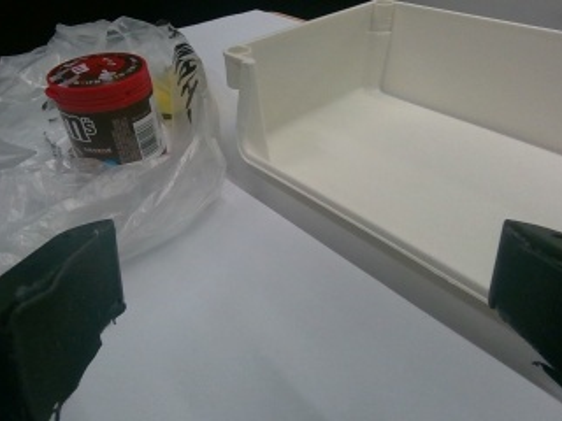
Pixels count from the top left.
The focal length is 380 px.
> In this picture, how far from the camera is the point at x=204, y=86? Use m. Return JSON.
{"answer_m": 0.278}
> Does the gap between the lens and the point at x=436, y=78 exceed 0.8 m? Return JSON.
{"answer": false}
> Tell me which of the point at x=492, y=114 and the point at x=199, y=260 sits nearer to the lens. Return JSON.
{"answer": "point at x=199, y=260"}
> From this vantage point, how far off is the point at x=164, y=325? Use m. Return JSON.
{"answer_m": 0.190}
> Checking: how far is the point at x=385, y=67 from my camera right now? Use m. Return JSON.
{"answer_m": 0.372}
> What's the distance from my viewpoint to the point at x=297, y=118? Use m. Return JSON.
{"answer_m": 0.333}
